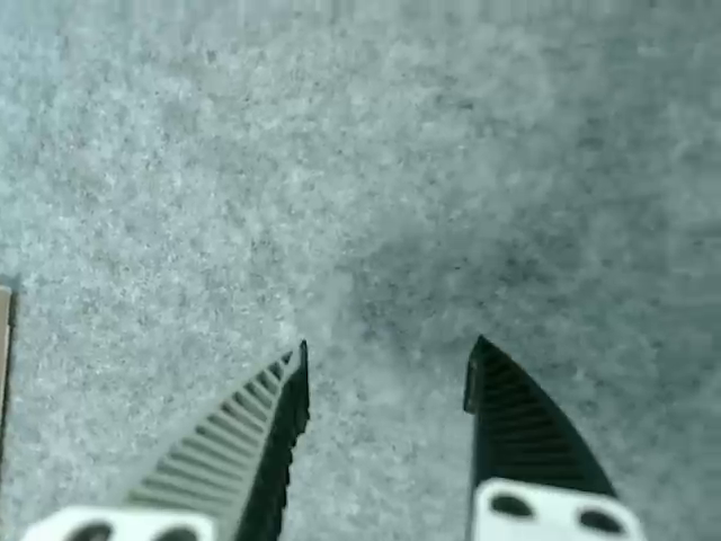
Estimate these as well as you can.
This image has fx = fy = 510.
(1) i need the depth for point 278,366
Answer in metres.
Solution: 0.114 metres.
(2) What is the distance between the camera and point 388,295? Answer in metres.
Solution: 0.152 metres.
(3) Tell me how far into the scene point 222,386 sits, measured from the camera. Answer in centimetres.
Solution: 16.7 centimetres.
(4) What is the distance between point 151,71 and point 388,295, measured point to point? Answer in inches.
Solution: 4.0 inches.
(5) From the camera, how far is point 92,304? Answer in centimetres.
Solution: 17.3 centimetres.
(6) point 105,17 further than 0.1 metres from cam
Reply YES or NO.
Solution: YES.
